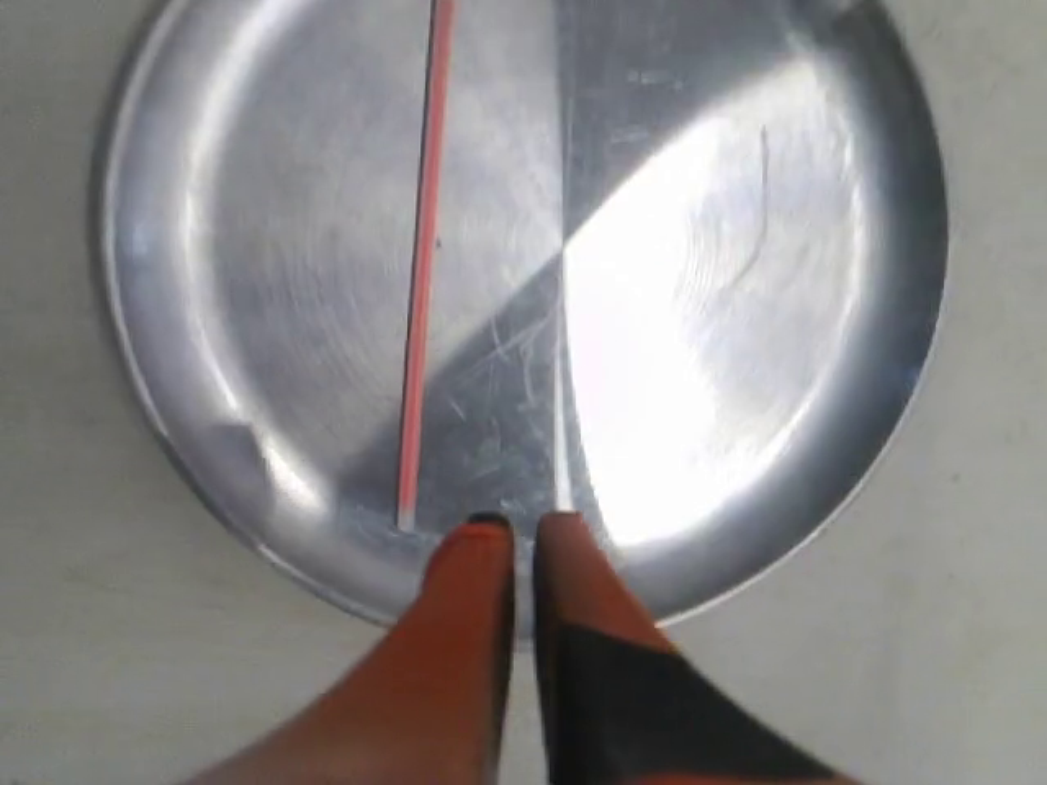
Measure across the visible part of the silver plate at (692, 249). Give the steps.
Real size ≈ 24.1 cm
Edges: (113, 310), (938, 310)
Size in the image = 938 − 113 = 825 px
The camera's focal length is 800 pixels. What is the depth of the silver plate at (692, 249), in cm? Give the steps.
Depth = focal length × real size ÷ size in the image = 800 × 24.1 ÷ 825 = 23.4 cm
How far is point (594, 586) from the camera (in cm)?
9.3
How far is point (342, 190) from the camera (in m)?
0.219
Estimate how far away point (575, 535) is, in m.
0.107
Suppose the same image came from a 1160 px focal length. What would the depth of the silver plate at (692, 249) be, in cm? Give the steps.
Depth = focal length × real size ÷ size in the image = 1160 × 24.1 ÷ 825 = 33.9 cm
